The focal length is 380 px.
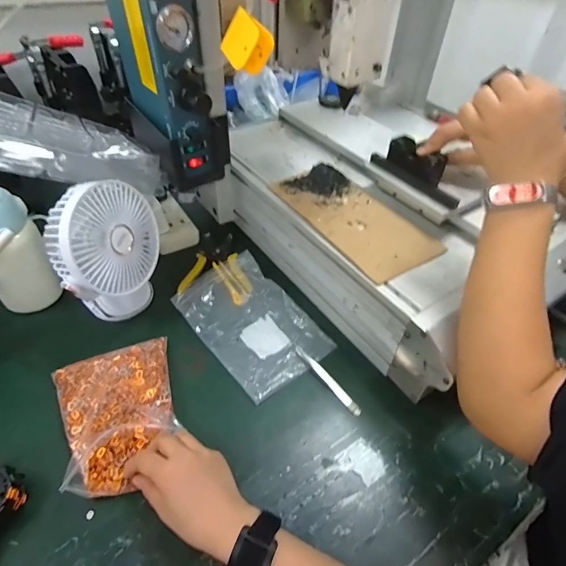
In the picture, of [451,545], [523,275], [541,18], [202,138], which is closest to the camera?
[523,275]

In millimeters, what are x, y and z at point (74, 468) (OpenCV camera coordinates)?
(-216, 192, 392)

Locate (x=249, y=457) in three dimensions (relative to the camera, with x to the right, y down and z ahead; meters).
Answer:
(-0.038, 0.201, 0.435)

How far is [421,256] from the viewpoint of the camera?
47.2 cm

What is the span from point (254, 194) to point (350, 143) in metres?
0.190

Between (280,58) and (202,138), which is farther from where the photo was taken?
(202,138)

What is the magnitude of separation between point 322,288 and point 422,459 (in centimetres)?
24.2

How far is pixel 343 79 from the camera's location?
1.452 feet

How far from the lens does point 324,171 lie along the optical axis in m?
0.567

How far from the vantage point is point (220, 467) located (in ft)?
1.240

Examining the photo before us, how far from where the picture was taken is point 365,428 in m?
0.467

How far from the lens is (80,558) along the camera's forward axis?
36.3 cm

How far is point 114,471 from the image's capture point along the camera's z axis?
0.412m

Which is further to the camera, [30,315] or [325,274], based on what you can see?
[30,315]

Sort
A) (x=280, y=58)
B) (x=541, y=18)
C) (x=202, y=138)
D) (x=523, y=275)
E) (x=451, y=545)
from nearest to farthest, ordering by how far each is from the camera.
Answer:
1. (x=523, y=275)
2. (x=451, y=545)
3. (x=280, y=58)
4. (x=202, y=138)
5. (x=541, y=18)

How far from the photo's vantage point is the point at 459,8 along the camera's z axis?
63.65 inches

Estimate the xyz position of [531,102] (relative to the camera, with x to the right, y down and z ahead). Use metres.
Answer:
(0.221, -0.160, 0.336)

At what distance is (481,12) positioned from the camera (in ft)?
5.151

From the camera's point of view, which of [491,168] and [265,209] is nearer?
[491,168]

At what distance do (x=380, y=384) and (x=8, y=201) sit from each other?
536 mm

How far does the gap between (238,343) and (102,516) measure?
0.823ft

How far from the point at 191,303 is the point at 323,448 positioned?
0.283 m

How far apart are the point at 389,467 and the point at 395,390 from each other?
0.097m
